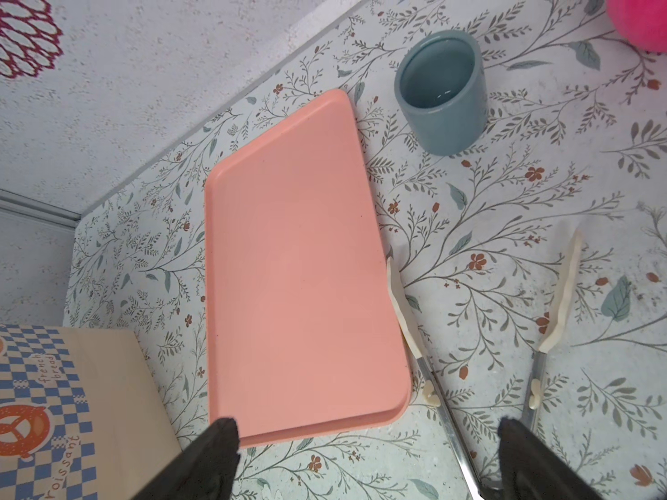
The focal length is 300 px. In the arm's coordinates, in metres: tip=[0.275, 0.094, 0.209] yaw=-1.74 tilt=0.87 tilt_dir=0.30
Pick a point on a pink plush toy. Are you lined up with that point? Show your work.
Pink plush toy: pixel (662, 25)
Going straight down, the gripper lands at: (474, 387)
Gap right in the image: about 0.161 m
Gap up in the image: about 0.237 m
Image right, in the arm's axes = (cos(yaw), sin(yaw)) = (cos(-1.74), sin(-1.74)) = (-0.168, -0.986)
Image up, in the arm's axes = (-sin(yaw), cos(yaw)) = (0.986, -0.168)
Move = gap right * image right + gap up * image up = 0.161 * (-0.168, -0.986) + 0.237 * (0.986, -0.168) = (0.207, -0.199) m
Goal = tip + move = (0.275, 0.094) + (0.207, -0.199) = (0.482, -0.105) m
Distance to move = sqrt(0.207^2 + (-0.199)^2) = 0.287 m
Lined up (within 0.02 m)? 0.287 >= 0.02, so no
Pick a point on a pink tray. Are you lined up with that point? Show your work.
Pink tray: pixel (309, 374)
Going straight down, the gripper lands at: (474, 387)
Gap right in the image: about -0.173 m
Gap up in the image: about 0.009 m
Image right, in the arm's axes = (cos(yaw), sin(yaw)) = (cos(-1.74), sin(-1.74)) = (-0.168, -0.986)
Image up, in the arm's axes = (-sin(yaw), cos(yaw)) = (0.986, -0.168)
Move = gap right * image right + gap up * image up = -0.173 * (-0.168, -0.986) + 0.009 * (0.986, -0.168) = (0.038, 0.169) m
Goal = tip + move = (0.275, 0.094) + (0.038, 0.169) = (0.313, 0.263) m
Distance to move = sqrt(0.038^2 + 0.169^2) = 0.173 m
Lined up (within 0.02 m)? 0.173 >= 0.02, so no
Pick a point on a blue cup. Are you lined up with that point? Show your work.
Blue cup: pixel (439, 76)
Going straight down, the gripper lands at: (474, 387)
Gap right in the image: about 0.003 m
Gap up in the image: about 0.269 m
Image right, in the arm's axes = (cos(yaw), sin(yaw)) = (cos(-1.74), sin(-1.74)) = (-0.168, -0.986)
Image up, in the arm's axes = (-sin(yaw), cos(yaw)) = (0.986, -0.168)
Move = gap right * image right + gap up * image up = 0.003 * (-0.168, -0.986) + 0.269 * (0.986, -0.168) = (0.265, -0.048) m
Goal = tip + move = (0.275, 0.094) + (0.265, -0.048) = (0.540, 0.046) m
Distance to move = sqrt(0.265^2 + (-0.048)^2) = 0.269 m
Lined up (within 0.02 m)? 0.269 >= 0.02, so no
